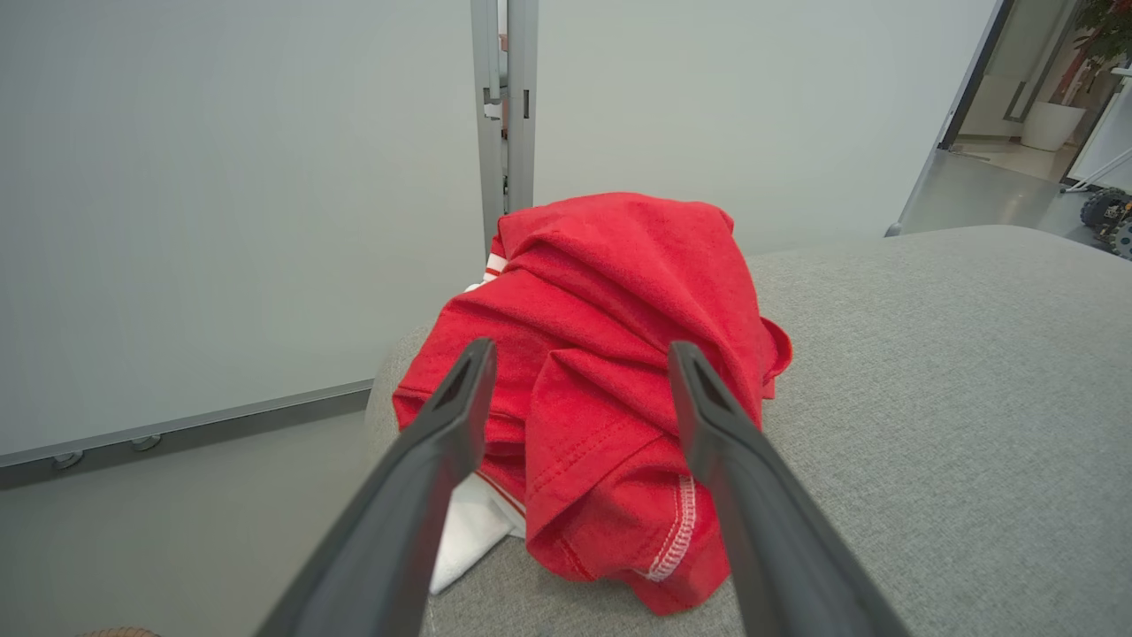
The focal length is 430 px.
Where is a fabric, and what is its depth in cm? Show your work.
Position in the image: (610, 390)
Edges: (572, 579), (610, 193)
Apparent span = sqrt((610 - 572)**2 + (579 - 193)**2) = 388 px
Physical span ~ 18.0 cm
Distance from the camera = focal length * physical span / apparent span = 430 * 18.0 / 388 = 19.9 cm
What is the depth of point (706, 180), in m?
0.75
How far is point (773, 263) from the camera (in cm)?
48.5
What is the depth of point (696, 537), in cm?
17.4
